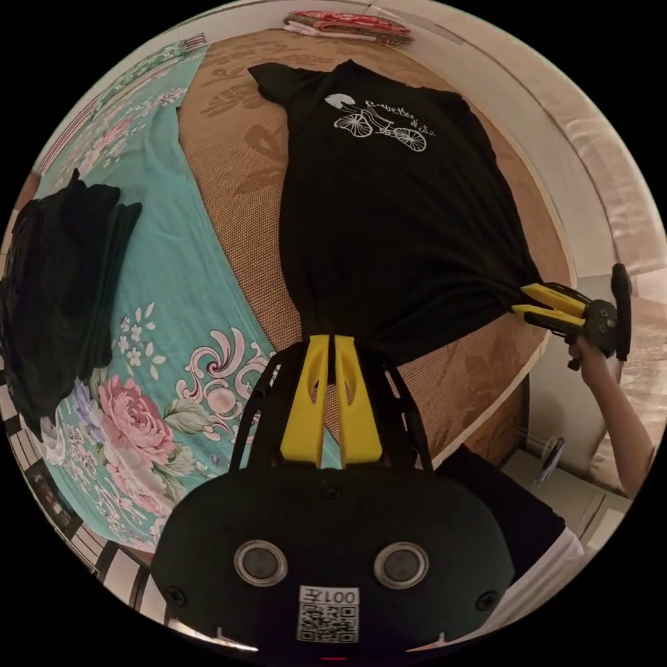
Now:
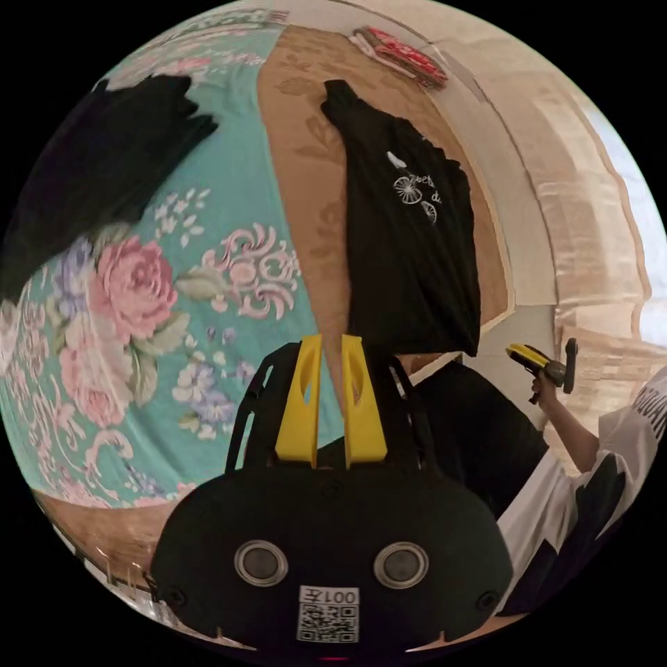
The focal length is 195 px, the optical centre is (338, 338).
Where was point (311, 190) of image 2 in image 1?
[272, 244]
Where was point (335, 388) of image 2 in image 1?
hidden
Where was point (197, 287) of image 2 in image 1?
[185, 421]
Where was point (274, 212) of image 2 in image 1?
[229, 306]
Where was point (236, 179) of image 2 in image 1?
[174, 275]
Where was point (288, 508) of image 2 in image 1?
on the gripper
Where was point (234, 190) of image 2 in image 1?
[176, 292]
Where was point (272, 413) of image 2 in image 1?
on the gripper
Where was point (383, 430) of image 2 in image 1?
on the gripper
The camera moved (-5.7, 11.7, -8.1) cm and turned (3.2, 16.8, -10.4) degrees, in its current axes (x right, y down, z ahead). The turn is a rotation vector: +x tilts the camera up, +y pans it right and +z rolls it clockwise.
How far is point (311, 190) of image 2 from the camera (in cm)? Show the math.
Match in image 1: (272, 244)
Lens distortion: too large to triangulate
Depth by eye: about 23.5 cm
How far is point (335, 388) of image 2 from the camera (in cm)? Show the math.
Match in image 1: hidden, so can't triangulate
Depth by eye: about 27.2 cm
